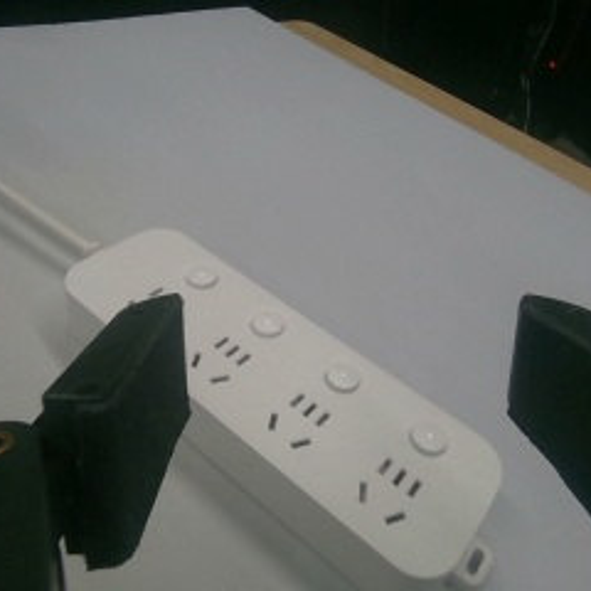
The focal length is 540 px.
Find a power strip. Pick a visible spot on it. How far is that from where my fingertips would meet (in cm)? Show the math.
Where the fingertips would meet: pixel (332, 326), depth: about 11.2 cm
Power strip: pixel (365, 466), depth: about 19.4 cm
Forward = object depth - fingertip depth = 19.4 - 11.2 = 8.2 cm
Right of the fingertips: about 1.9 cm
Down from the fingertips: about 5.6 cm
Total distance = sqrt(forward^2 + right^2 + down^2) = sqrt(8.2^2 + 1.9^2 + 5.6^2) = 10.1 cm
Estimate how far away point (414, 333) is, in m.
0.298
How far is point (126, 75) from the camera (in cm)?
48.7
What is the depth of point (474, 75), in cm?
207.5
